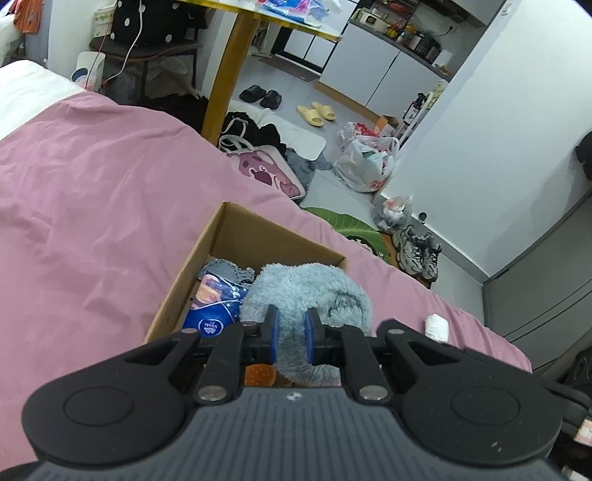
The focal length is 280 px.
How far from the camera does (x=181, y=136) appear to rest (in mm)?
433

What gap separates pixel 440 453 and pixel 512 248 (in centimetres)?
168.9

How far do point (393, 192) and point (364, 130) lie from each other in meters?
0.511

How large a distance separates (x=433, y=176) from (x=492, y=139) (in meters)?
0.368

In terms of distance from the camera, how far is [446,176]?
1.163 m

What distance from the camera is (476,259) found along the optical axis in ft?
4.439

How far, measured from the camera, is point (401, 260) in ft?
3.834

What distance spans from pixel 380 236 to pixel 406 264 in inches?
7.31

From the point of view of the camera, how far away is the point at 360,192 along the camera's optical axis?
1396 millimetres

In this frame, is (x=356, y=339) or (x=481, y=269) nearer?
(x=356, y=339)

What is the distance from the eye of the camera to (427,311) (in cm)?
42.4

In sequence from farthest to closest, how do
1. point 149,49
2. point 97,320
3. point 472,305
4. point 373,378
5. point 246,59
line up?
1. point 246,59
2. point 472,305
3. point 149,49
4. point 97,320
5. point 373,378

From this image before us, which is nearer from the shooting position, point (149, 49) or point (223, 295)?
point (223, 295)

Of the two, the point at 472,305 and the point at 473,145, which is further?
the point at 472,305

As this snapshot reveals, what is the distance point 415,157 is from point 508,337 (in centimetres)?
103.3

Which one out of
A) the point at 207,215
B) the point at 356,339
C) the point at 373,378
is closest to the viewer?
the point at 373,378

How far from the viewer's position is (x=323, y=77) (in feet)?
6.845

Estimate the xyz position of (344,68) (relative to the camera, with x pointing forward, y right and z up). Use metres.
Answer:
(1.964, 0.440, 1.514)

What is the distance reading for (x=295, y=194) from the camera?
3.579ft

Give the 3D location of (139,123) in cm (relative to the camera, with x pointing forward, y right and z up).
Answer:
(40.4, -27.6, 22.1)

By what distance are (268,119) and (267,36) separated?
1.673 metres

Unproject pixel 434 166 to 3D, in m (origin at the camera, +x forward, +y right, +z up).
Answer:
(1.161, 0.684, 0.383)

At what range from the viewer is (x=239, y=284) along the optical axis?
1.005ft
